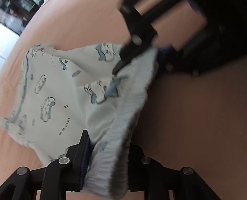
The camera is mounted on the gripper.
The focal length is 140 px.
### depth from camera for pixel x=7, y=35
It's roughly 44.8 in from the lens.

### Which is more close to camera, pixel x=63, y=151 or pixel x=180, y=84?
Pixel x=180, y=84 is nearer.

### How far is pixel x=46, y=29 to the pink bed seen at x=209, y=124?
About 20.5 in apart.

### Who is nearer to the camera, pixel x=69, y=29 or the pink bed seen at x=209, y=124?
The pink bed seen at x=209, y=124 is in front.

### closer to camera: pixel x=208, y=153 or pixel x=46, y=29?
The closer one is pixel x=208, y=153.

